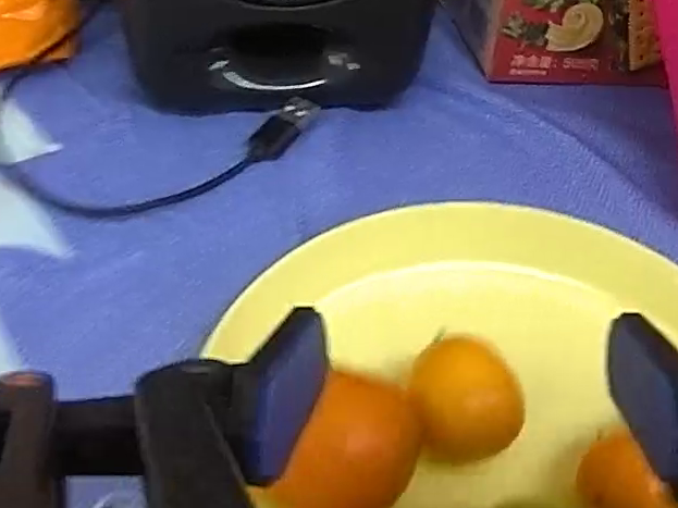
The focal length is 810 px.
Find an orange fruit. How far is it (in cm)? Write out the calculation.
Pixel: (467, 398)
Edge pixels: (446, 336), (487, 457)
Size in pixels = √((487 − 446)² + (457 − 336)²) = 128 px
Actual size ≈ 3.4 cm
Depth = focal length × actual size ÷ size in pixels = 810 × 3.4 ÷ 128 = 21.5 cm
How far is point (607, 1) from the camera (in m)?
0.350
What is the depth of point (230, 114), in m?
0.313
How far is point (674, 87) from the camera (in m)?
0.302
